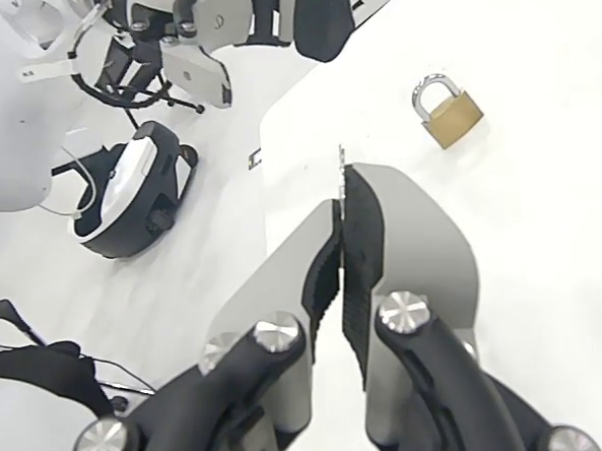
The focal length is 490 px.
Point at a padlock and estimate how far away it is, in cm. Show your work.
Position in the image: (456, 116)
Edges: (423, 124), (462, 91)
Size in pixels = √((462 - 423)² + (124 - 91)²) = 51 px
Actual size ≈ 3.9 cm
Distance = focal length × actual size / size in pixels = 490 × 3.9 / 51 = 37.5 cm
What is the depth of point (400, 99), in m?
0.502
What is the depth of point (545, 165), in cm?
33.3
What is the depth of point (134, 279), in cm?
216.1
